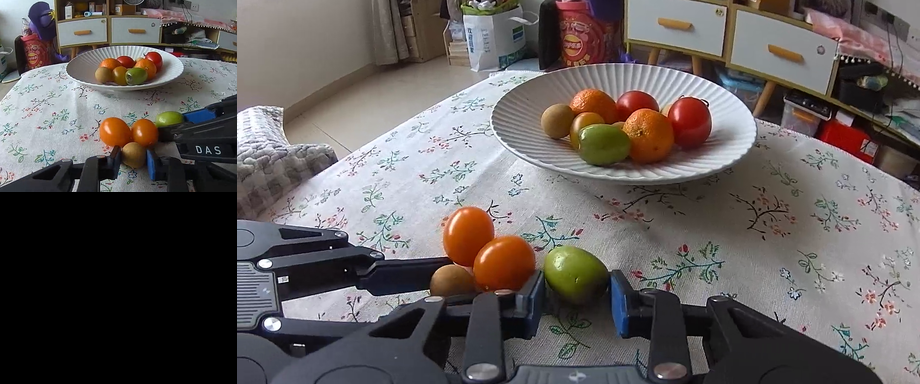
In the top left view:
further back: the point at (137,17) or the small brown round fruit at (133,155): point at (137,17)
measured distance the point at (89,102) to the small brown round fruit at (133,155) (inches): 5.1
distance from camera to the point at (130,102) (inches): 9.3
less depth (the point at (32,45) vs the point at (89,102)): point at (89,102)
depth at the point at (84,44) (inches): 43.9
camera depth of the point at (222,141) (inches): 2.7
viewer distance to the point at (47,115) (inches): 8.7
